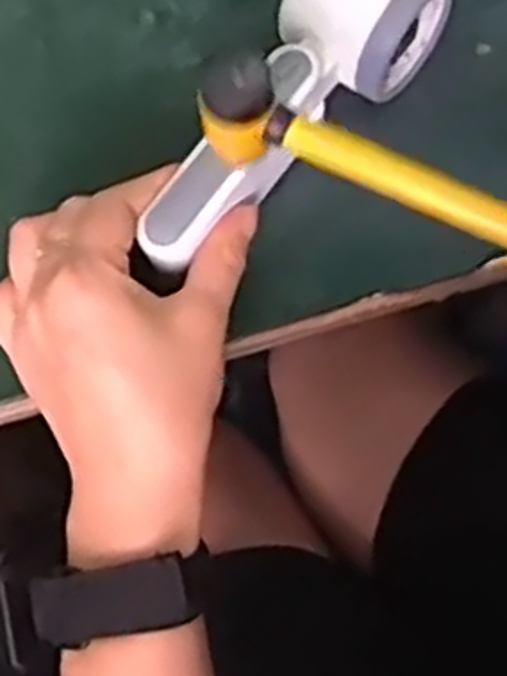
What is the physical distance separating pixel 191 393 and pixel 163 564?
5.7 centimetres

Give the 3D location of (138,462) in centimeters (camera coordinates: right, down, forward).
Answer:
(-3.9, 4.2, 36.6)

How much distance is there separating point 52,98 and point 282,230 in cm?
11.8

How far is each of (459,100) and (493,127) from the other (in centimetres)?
1.9

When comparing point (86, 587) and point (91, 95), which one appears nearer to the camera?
point (86, 587)

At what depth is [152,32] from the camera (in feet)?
1.537

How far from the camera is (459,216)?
1.140 feet

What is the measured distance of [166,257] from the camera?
393 millimetres

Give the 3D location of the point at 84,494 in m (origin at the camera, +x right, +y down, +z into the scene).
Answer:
(-0.058, 0.054, 0.378)

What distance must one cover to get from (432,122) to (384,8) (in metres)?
0.060

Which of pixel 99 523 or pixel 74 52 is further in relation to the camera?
pixel 74 52

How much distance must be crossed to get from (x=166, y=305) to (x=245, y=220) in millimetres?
54

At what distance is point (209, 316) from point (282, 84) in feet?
0.326

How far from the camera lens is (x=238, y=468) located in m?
0.636

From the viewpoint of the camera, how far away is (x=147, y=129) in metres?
0.439

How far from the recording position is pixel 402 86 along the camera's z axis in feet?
1.460

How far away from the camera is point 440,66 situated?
454 mm

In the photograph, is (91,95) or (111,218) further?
(91,95)

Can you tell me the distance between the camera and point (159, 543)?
363mm

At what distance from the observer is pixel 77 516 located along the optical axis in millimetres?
380

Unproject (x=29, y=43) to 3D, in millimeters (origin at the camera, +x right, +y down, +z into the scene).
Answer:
(-100, -132, 467)
